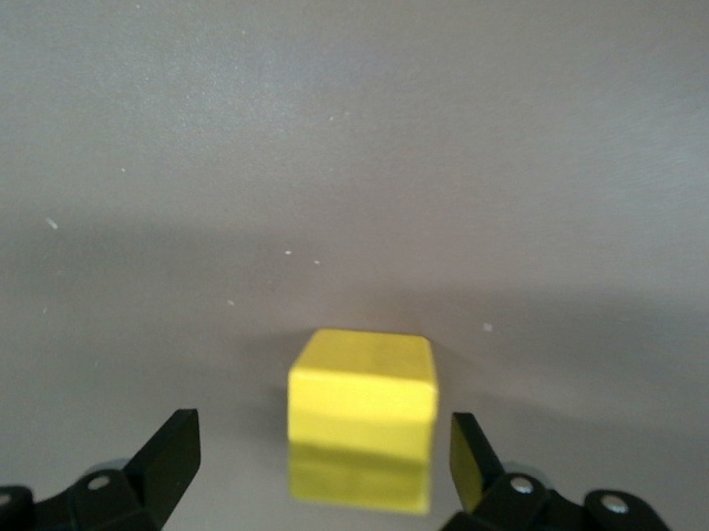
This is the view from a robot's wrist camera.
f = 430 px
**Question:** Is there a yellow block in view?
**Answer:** Yes.

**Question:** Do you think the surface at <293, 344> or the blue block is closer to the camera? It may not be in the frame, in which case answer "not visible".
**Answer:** not visible

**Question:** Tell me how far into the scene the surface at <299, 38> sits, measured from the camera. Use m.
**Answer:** 0.17 metres.

